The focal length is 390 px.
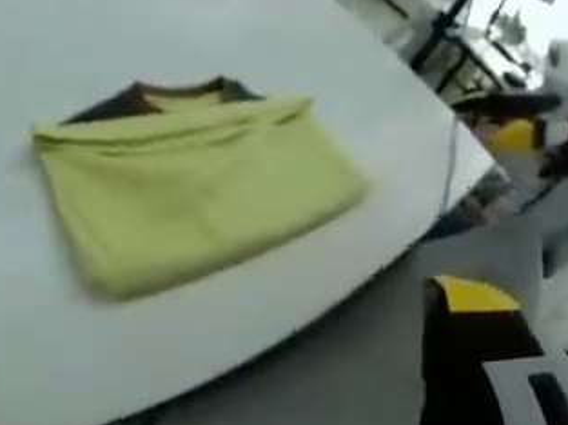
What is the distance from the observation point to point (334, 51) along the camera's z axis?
0.746 meters

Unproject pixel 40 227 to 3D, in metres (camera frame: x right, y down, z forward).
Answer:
(-0.192, 0.021, 0.268)

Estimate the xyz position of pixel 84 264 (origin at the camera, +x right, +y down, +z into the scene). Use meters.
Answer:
(-0.145, 0.045, 0.260)

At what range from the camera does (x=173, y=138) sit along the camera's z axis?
0.383 metres

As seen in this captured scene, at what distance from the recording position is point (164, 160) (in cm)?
36.2

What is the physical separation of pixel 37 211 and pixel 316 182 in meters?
0.301

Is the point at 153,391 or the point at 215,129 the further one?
the point at 215,129

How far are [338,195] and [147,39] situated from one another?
1.100 feet

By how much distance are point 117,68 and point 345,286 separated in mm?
367

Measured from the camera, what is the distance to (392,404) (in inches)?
13.70

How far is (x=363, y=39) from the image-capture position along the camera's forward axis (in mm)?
893

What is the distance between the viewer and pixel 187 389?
26.6 centimetres

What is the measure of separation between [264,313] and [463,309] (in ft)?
0.837

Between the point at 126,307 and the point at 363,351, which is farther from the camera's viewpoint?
the point at 363,351

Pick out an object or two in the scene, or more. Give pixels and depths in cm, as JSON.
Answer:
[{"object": "yellow garment", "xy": [195, 187], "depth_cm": 36.0}]

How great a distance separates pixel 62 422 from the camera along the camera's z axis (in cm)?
20.4

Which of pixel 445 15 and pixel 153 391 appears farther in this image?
pixel 445 15

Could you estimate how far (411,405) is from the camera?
13.99 inches
